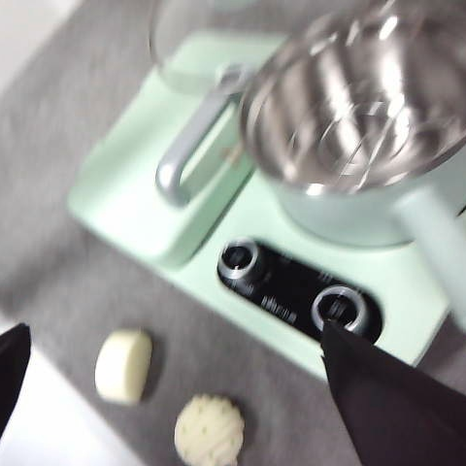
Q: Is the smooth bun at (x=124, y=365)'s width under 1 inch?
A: nope
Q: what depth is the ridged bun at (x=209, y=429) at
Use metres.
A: Depth: 0.340 metres.
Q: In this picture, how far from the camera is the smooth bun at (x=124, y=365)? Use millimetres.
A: The smooth bun at (x=124, y=365) sits about 389 millimetres away.
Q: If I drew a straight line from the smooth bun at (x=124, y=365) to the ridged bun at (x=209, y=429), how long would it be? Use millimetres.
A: Somewhere around 93 millimetres.
